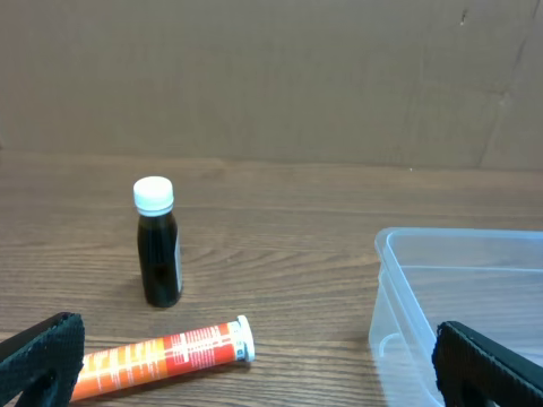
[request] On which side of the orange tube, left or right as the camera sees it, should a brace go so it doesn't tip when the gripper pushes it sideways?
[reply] left
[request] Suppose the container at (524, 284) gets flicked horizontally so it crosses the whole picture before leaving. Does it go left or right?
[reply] left
